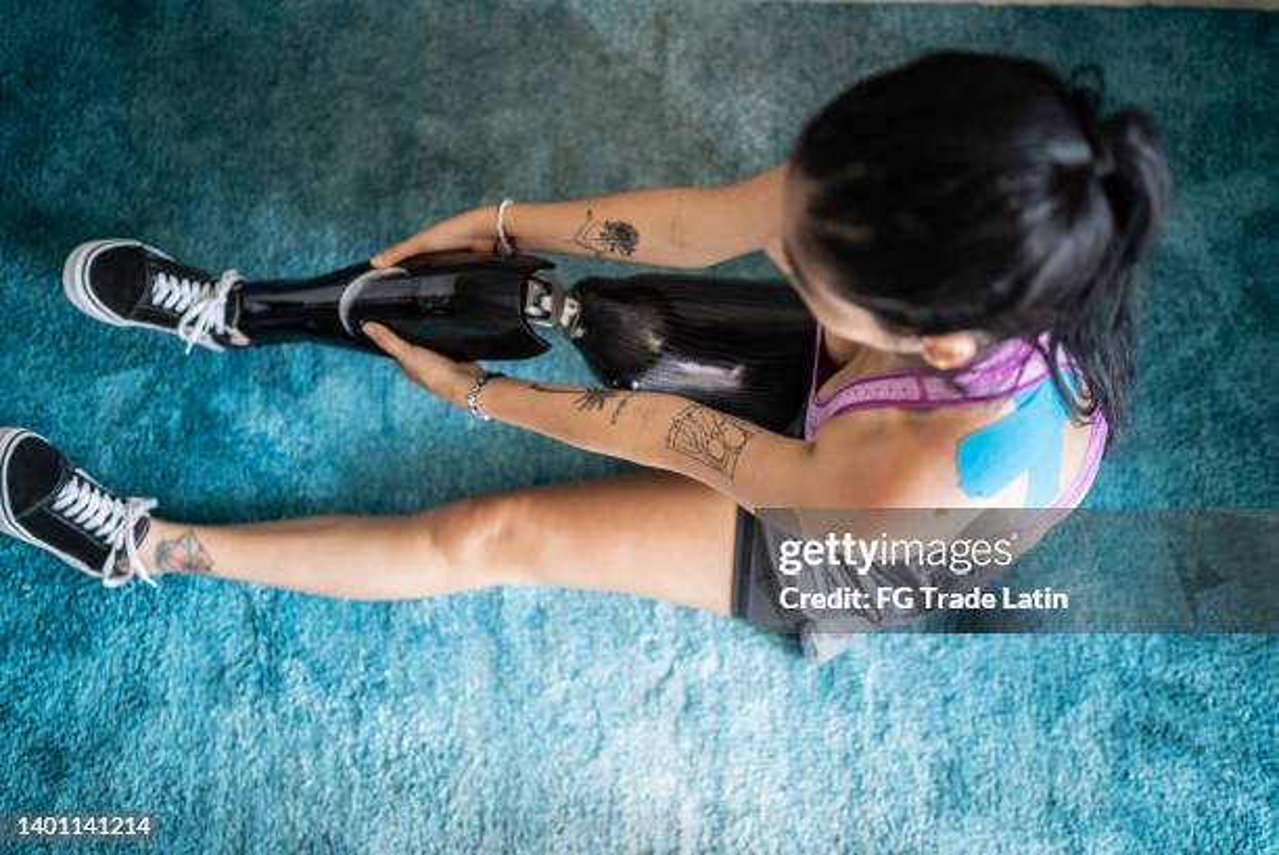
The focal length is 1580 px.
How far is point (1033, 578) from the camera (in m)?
1.654
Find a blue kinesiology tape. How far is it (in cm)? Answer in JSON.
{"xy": [1018, 448], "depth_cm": 124.6}
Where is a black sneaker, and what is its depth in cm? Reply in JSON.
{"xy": [153, 293], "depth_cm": 158.2}
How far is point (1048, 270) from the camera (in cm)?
108.0
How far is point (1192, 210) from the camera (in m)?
1.752
